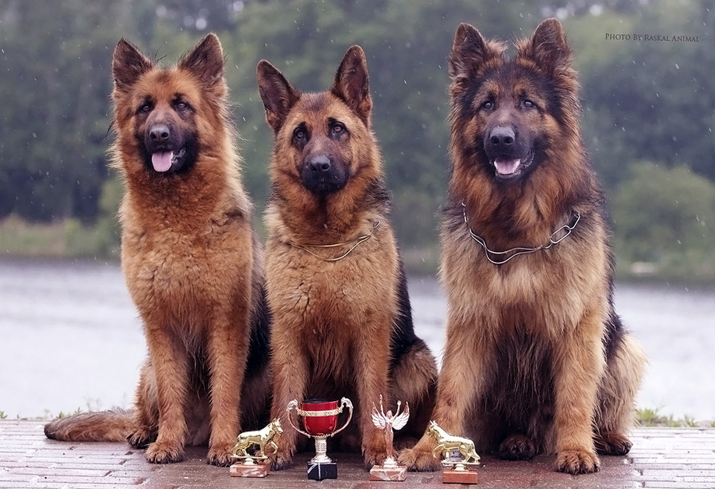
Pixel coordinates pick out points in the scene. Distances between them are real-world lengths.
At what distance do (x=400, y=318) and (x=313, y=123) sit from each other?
3.77 feet

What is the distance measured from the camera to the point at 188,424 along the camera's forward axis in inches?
200

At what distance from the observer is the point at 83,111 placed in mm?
23031

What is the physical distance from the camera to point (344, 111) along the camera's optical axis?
4.68 metres

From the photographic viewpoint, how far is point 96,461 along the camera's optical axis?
4598 millimetres

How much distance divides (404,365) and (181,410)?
1.25 m

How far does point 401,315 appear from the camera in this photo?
15.5 ft

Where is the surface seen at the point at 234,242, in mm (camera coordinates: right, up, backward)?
(-664, 12, -4684)

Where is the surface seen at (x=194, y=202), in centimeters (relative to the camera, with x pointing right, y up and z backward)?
(-90, 23, -476)

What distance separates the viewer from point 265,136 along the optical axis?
18781 millimetres

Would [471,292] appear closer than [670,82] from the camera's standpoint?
Yes

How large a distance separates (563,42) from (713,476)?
2279 millimetres

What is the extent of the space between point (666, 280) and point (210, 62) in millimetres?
18890

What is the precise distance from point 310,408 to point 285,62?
19.0 m

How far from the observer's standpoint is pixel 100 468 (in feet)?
14.5

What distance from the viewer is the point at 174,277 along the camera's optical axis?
4.58 meters

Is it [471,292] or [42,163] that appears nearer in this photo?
[471,292]

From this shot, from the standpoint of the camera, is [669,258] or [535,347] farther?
[669,258]

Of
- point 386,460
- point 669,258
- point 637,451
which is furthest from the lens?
point 669,258

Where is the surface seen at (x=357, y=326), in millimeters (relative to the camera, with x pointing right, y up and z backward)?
(-2, -425, -4480)

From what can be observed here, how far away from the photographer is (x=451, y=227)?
466 centimetres

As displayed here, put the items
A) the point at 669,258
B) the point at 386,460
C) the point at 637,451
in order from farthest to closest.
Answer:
the point at 669,258 → the point at 637,451 → the point at 386,460

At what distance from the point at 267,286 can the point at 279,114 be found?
0.97 metres
